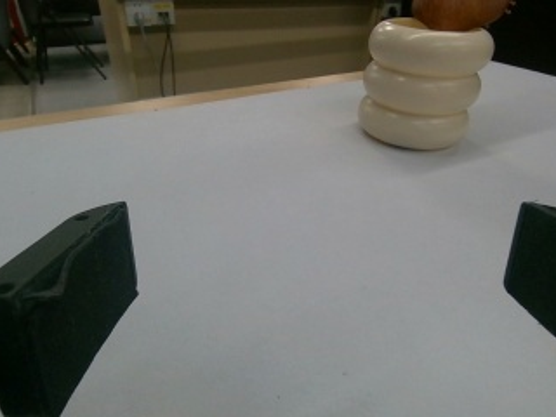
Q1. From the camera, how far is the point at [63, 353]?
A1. 6.7 centimeters

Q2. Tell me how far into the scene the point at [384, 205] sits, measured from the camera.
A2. 26.7 centimeters

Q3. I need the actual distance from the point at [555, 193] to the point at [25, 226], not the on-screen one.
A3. 37.6 centimeters

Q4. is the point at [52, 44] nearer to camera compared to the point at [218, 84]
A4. No

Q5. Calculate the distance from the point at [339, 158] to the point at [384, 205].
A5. 7.5 centimeters

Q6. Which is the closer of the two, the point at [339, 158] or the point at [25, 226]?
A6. The point at [25, 226]

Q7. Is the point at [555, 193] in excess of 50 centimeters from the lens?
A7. No

